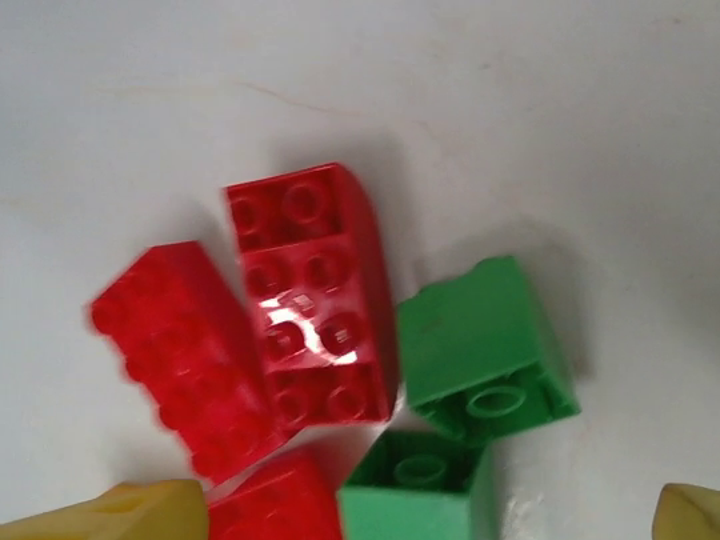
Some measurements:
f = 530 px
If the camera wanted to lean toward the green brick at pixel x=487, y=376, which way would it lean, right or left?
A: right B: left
A
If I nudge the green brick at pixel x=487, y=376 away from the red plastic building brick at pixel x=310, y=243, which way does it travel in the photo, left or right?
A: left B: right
B
